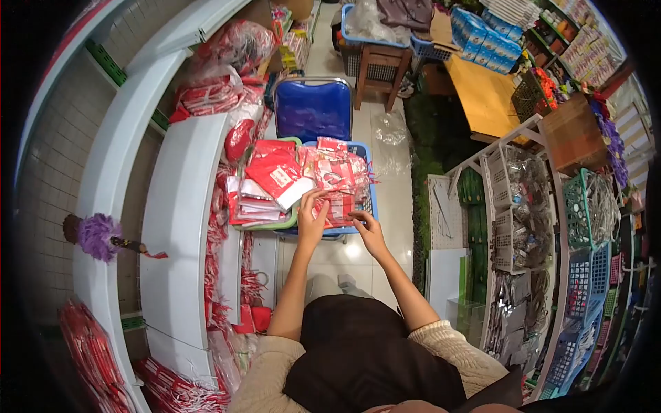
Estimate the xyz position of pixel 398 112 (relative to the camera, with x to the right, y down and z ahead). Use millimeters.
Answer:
(502, -809, 1618)

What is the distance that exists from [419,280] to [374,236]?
104.1 cm

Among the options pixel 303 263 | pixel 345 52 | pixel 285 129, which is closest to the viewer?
pixel 303 263

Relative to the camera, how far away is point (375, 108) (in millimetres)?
1613

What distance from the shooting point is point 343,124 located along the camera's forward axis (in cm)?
88.5

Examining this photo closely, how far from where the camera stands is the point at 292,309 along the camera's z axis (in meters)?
0.40

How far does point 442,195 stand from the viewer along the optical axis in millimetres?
1414

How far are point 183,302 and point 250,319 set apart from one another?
1.692 feet

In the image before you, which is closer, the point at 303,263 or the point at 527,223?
the point at 303,263

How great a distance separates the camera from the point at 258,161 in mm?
817

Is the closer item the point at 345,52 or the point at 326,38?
the point at 345,52

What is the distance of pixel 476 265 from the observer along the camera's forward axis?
1.24 m

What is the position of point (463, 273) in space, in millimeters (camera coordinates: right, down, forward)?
(861, 451, 1235)

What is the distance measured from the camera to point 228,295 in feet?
2.78

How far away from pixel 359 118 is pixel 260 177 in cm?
120.2

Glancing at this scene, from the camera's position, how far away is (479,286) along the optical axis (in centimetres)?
118.5

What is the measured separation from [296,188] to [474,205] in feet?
3.89

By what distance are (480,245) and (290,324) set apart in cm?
136.8

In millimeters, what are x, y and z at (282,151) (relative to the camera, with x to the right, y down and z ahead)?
(-241, -242, 855)

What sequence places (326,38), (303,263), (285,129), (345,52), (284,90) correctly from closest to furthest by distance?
(303,263), (284,90), (285,129), (345,52), (326,38)

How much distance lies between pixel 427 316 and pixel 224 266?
895 millimetres

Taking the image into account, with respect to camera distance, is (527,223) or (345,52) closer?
(527,223)

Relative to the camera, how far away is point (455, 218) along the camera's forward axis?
54.14 inches
